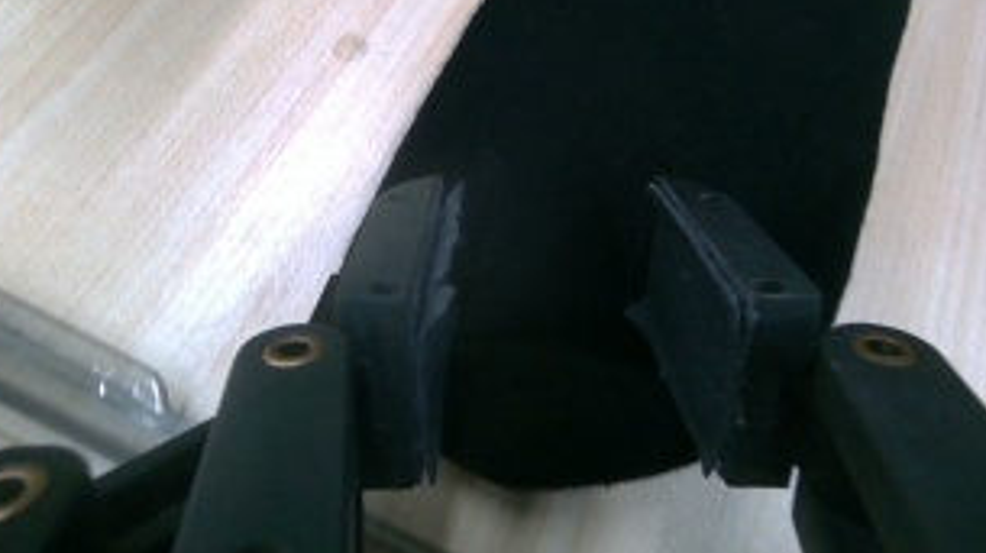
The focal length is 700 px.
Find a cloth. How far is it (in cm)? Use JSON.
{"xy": [680, 43], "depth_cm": 12.7}
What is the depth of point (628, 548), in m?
0.101
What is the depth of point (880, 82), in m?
0.137
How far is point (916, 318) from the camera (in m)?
0.123
